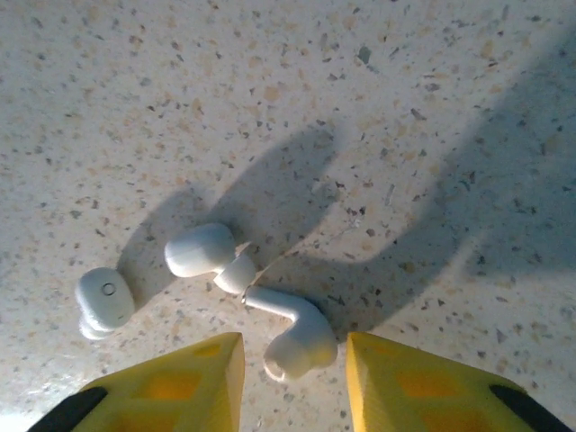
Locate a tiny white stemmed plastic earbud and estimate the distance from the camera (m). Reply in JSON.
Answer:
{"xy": [295, 335], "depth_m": 0.099}

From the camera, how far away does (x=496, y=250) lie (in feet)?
0.298

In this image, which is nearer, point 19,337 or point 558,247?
point 558,247

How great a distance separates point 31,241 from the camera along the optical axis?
0.134 meters

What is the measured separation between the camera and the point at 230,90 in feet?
0.339

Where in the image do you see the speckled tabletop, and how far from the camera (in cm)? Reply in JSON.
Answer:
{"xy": [405, 108], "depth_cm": 9.2}

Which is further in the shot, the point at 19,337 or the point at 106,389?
the point at 19,337

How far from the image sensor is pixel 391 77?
91 millimetres

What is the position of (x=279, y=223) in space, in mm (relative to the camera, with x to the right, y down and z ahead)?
(-3, 1, 106)

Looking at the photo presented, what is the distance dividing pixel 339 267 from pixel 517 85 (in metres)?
0.064

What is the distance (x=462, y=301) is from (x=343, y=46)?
76 millimetres

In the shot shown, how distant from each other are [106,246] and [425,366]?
4.28 inches

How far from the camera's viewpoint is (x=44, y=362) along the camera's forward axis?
142mm

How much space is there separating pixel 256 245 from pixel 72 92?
0.082m

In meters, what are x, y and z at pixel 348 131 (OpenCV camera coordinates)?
(0.016, -0.024, 0.096)

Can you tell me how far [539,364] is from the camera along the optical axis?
92 mm

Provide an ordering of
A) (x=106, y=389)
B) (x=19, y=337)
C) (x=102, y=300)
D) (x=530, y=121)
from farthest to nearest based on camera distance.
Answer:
(x=19, y=337) → (x=102, y=300) → (x=530, y=121) → (x=106, y=389)

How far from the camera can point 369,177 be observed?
3.81 inches

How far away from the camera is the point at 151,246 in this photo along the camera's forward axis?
119mm
